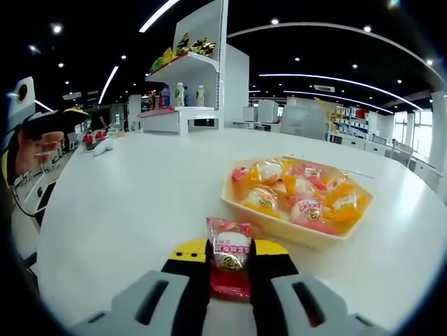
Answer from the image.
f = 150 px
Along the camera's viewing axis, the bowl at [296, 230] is 98 millimetres out.
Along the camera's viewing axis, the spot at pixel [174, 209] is 171 millimetres out.
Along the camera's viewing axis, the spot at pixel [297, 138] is 765 millimetres out.
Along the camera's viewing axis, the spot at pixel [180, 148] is 497 millimetres out.
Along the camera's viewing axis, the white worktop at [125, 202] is 172 millimetres out.
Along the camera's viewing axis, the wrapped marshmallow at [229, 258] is 85 millimetres out.
